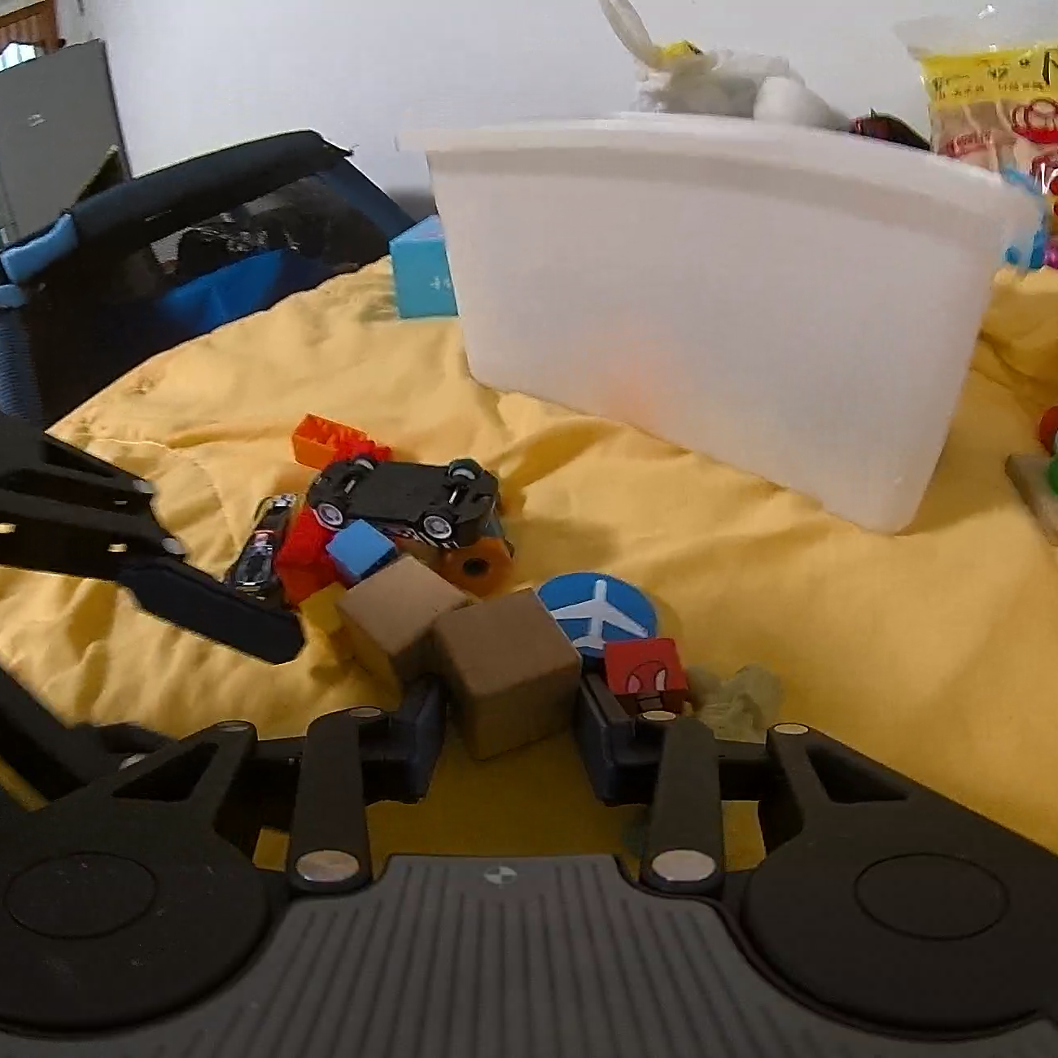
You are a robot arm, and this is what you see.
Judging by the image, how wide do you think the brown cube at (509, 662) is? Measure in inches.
about 1.1 inches

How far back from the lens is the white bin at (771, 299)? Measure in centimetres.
about 17.5 centimetres

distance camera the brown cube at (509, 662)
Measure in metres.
about 0.124 metres

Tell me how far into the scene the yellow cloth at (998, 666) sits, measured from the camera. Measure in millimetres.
about 142 millimetres

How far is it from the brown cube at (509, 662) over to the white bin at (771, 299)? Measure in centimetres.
about 14.6 centimetres

